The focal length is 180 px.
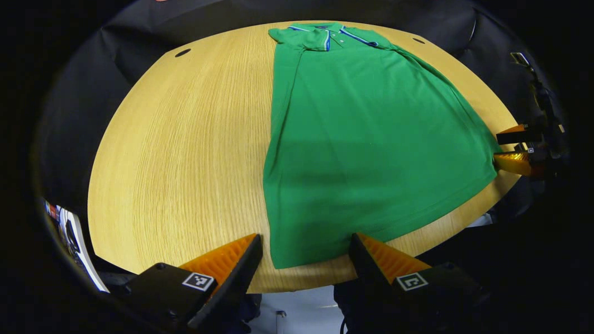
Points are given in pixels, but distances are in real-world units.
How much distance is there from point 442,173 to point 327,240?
152 millimetres

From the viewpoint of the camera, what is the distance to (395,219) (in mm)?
142

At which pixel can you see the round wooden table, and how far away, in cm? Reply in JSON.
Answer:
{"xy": [176, 148], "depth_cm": 18.4}

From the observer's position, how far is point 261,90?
218 mm

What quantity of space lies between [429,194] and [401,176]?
41mm

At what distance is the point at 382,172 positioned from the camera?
15.7cm

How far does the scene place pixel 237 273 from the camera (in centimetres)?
8.6

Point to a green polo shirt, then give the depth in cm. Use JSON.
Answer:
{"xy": [367, 143], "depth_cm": 17.3}

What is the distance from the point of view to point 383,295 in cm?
6.3

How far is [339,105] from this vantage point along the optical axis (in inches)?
7.78

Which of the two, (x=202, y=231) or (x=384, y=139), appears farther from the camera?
(x=384, y=139)

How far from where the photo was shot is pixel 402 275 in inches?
2.74

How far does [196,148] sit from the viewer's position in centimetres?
18.2

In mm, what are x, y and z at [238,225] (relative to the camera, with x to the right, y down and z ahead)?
(-53, 60, 147)

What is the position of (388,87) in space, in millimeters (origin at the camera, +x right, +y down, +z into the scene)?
(132, -134, 213)

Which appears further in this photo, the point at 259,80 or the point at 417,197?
the point at 259,80

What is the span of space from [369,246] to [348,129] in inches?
5.18

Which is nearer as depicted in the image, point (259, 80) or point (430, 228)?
point (430, 228)

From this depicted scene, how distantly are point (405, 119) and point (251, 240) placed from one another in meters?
0.226
